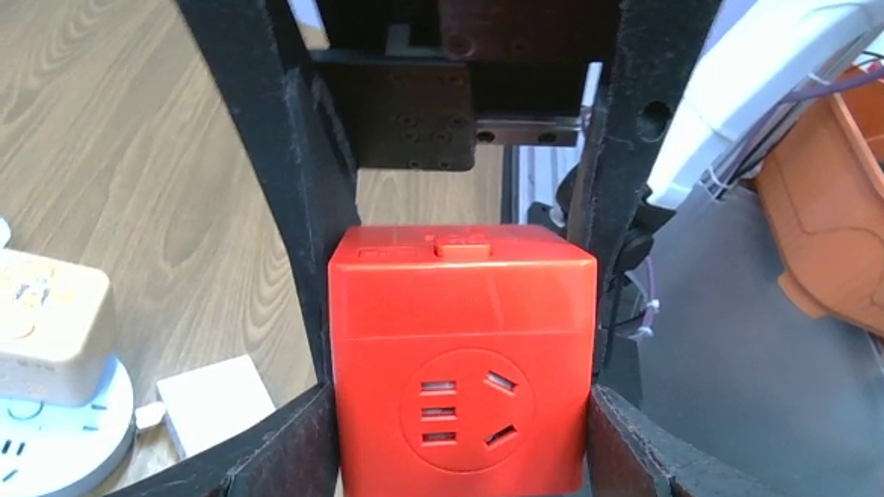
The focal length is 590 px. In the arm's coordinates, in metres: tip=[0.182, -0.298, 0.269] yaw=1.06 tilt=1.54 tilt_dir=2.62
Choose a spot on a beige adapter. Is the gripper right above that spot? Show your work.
Beige adapter: pixel (55, 301)
Where the gripper would land: (464, 396)
Offset right in the picture: about -0.159 m
Offset up in the picture: about 0.109 m
Picture right, in the arm's axes = (cos(yaw), sin(yaw)) = (cos(1.06), sin(1.06)) = (0.489, 0.872)
Picture up, in the arm's axes = (-sin(yaw), cos(yaw)) = (-0.872, 0.489)
Move = offset right * picture right + offset up * picture up = -0.159 * (0.489, 0.872) + 0.109 * (-0.872, 0.489) = (-0.173, -0.085) m
New position = tip + move = (0.182, -0.298) + (-0.173, -0.085) = (0.009, -0.383) m
Distance to move = sqrt((-0.173)^2 + (-0.085)^2) = 0.193 m
Lined up (within 0.02 m)? 0.193 >= 0.02, so no
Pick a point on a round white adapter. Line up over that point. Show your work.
Round white adapter: pixel (58, 450)
Where the gripper would land: (464, 396)
Offset right in the picture: about -0.148 m
Offset up in the picture: about 0.060 m, after correcting for the viewing angle (in raw pixels, the point is below the landing spot)
Picture right, in the arm's axes = (cos(yaw), sin(yaw)) = (cos(1.06), sin(1.06)) = (0.489, 0.872)
Picture up, in the arm's axes = (-sin(yaw), cos(yaw)) = (-0.872, 0.489)
Move = offset right * picture right + offset up * picture up = -0.148 * (0.489, 0.872) + 0.060 * (-0.872, 0.489) = (-0.125, -0.100) m
New position = tip + move = (0.182, -0.298) + (-0.125, -0.100) = (0.057, -0.398) m
Distance to move = sqrt((-0.125)^2 + (-0.100)^2) = 0.160 m
Lined up already (within 0.02 m)? 0.160 >= 0.02, so no
